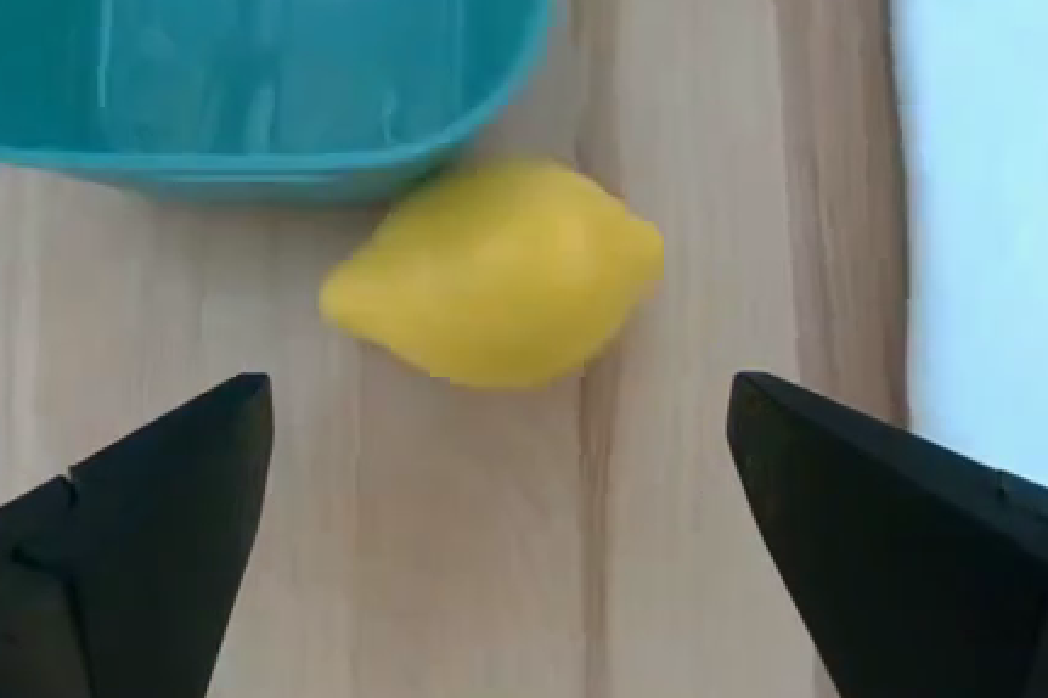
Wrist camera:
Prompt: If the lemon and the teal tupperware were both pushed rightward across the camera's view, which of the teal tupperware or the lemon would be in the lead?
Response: The lemon

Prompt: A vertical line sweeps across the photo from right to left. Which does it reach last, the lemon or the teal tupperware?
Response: The teal tupperware

